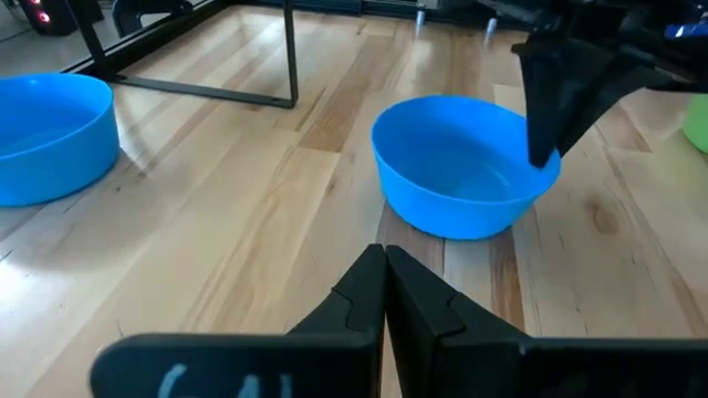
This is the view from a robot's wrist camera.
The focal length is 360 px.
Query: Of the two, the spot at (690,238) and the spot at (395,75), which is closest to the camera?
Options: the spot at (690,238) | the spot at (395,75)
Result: the spot at (690,238)
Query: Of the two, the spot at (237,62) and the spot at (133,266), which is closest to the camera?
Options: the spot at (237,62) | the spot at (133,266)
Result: the spot at (133,266)
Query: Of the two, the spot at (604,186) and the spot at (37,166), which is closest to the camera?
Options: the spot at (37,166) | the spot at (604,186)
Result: the spot at (37,166)
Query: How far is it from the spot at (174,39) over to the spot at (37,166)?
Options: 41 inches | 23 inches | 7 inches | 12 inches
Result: 12 inches
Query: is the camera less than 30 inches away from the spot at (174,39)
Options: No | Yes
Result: Yes
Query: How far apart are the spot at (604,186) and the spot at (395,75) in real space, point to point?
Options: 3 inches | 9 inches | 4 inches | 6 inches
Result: 9 inches
